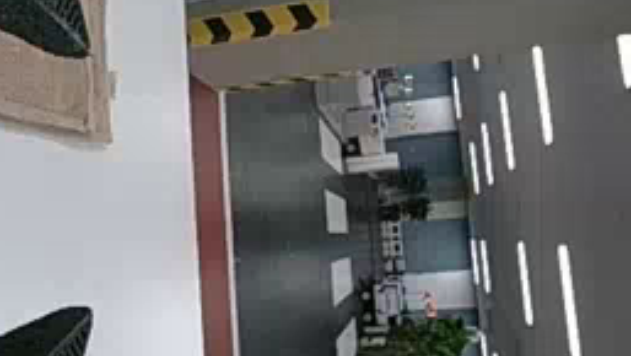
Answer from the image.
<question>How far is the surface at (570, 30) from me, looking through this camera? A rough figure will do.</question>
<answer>roughly 2.6 m</answer>
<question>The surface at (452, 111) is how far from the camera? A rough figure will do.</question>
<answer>roughly 10.8 m</answer>
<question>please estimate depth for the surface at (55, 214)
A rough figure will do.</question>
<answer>roughly 0.4 m</answer>
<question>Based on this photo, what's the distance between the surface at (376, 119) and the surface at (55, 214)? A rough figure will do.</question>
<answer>roughly 9.2 m</answer>
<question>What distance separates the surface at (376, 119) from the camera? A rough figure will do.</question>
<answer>roughly 9.4 m</answer>
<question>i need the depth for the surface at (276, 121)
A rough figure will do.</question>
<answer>roughly 4.7 m</answer>
